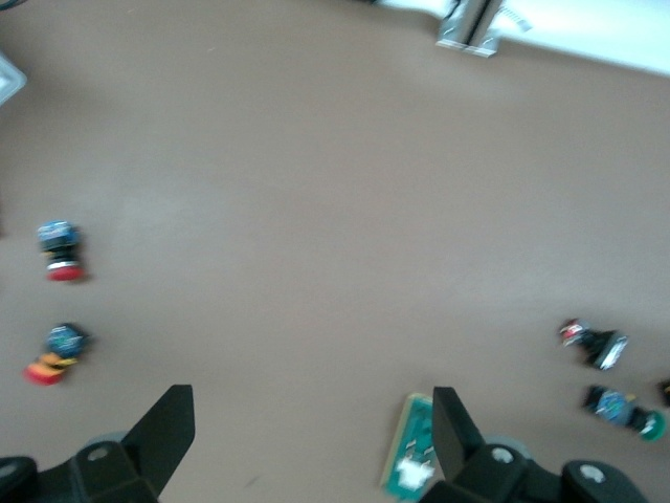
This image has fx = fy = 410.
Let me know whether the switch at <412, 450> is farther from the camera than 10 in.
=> Yes.
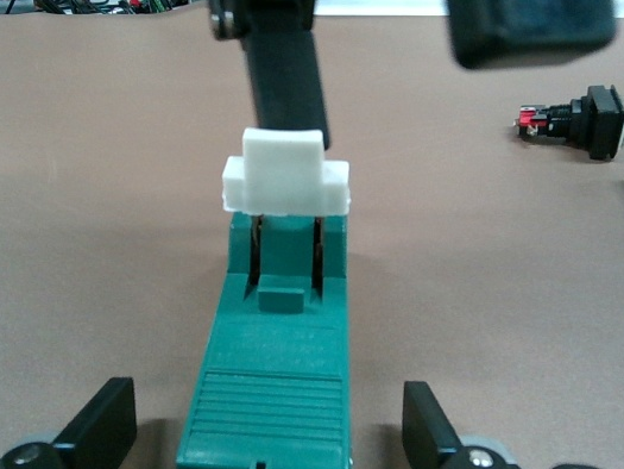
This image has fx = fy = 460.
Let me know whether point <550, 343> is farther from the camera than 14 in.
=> No.
